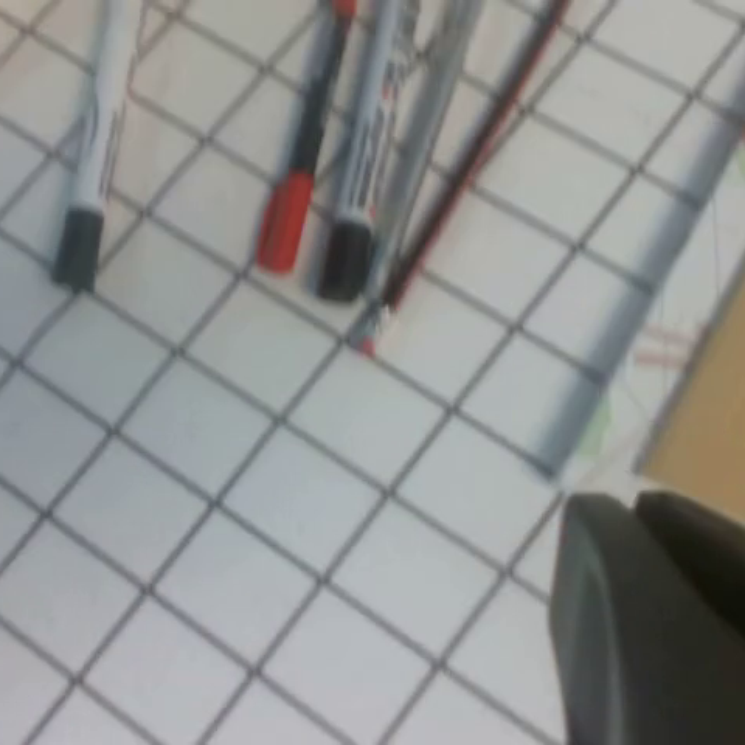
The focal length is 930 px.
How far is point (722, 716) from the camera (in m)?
0.068
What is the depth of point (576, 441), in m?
0.327
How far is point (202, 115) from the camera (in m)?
0.385
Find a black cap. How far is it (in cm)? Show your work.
Position in the image: (349, 244)
Edges: (339, 302), (357, 223)
Size in pixels = sqrt((357 - 339)^2 + (302 - 223)^2) = 81 px
Physical size ≈ 3.1 cm
Depth = focal length * physical size / size in pixels = 930 * 3.1 / 81 = 35.6 cm
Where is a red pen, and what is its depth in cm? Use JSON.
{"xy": [284, 218], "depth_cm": 36.0}
